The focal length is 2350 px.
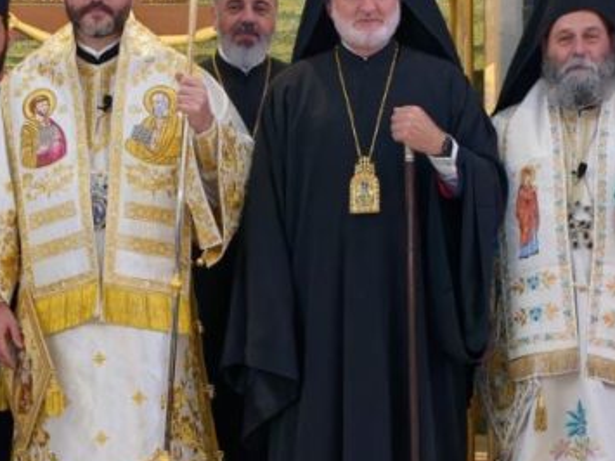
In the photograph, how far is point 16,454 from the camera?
24.4 feet

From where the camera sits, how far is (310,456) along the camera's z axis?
727cm

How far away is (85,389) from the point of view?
24.0 ft

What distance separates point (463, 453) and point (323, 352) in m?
0.57

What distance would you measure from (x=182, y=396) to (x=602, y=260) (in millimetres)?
1376

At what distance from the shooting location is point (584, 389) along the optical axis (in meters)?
7.32

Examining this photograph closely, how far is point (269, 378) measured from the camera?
7.30m

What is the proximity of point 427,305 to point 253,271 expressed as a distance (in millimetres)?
550

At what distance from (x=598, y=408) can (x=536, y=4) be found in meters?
1.33

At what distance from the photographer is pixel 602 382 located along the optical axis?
288 inches

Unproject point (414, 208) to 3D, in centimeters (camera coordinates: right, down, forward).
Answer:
(33, -7, 733)

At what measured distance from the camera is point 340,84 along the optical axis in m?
7.46

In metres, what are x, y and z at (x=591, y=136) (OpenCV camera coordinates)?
(0.89, -0.30, 7.50)

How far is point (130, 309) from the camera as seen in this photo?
7355mm

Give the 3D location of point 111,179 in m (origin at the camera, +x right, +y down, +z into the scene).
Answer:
(-0.62, -0.16, 7.39)

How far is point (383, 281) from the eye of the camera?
732cm

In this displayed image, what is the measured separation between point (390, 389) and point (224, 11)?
1.58m

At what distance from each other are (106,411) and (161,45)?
119 centimetres
